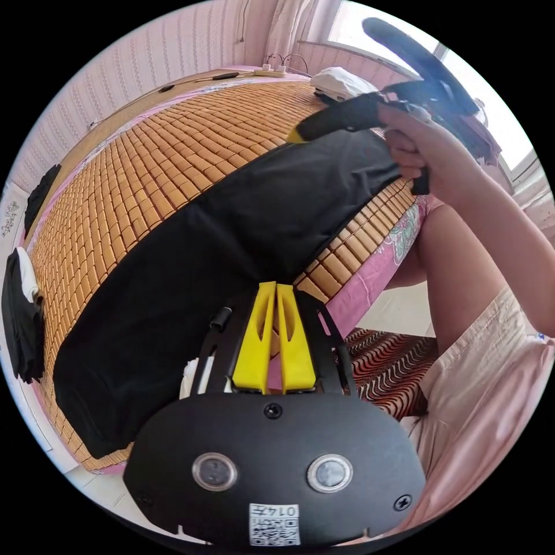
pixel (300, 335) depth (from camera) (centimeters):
8.1
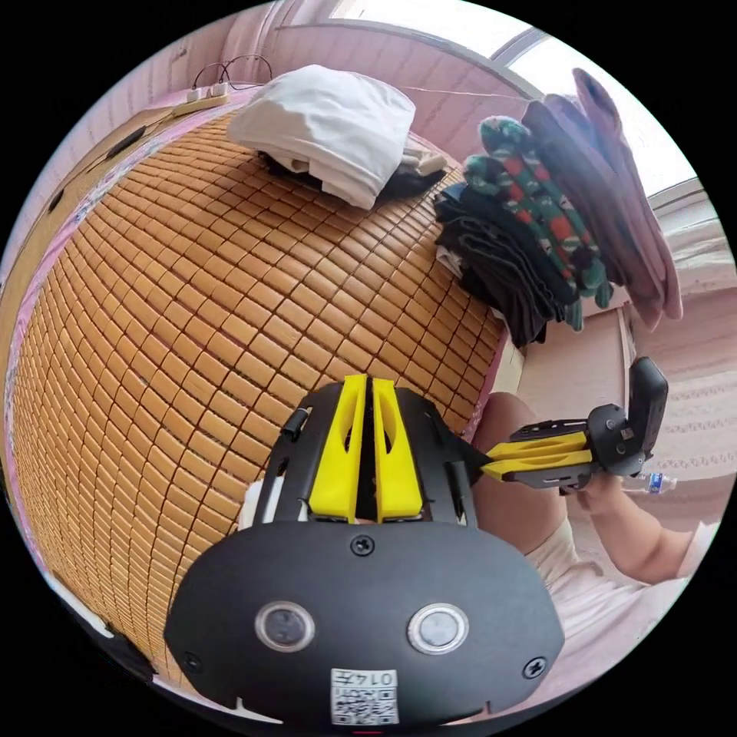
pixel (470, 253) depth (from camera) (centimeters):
28.0
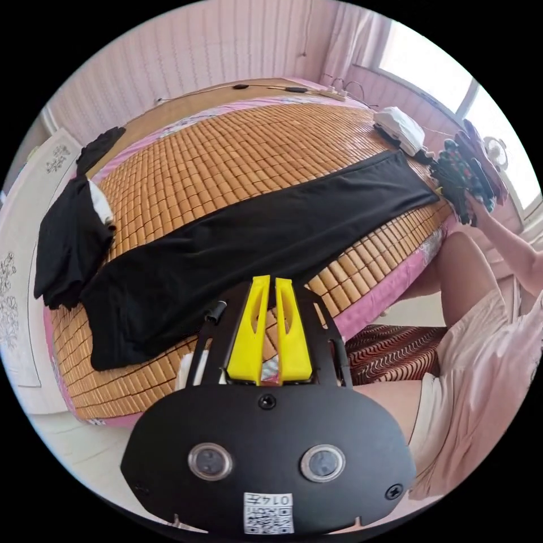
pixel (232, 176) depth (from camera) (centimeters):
32.9
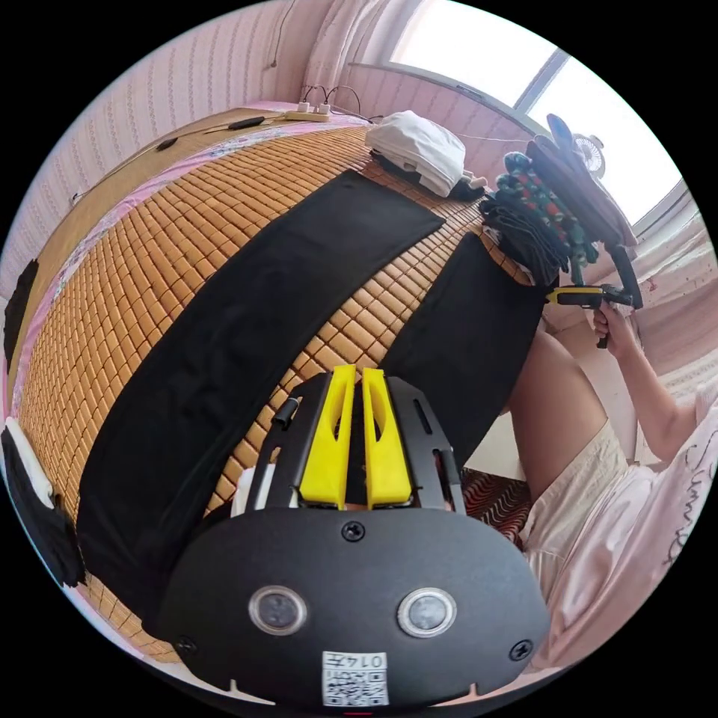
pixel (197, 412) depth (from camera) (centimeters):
19.9
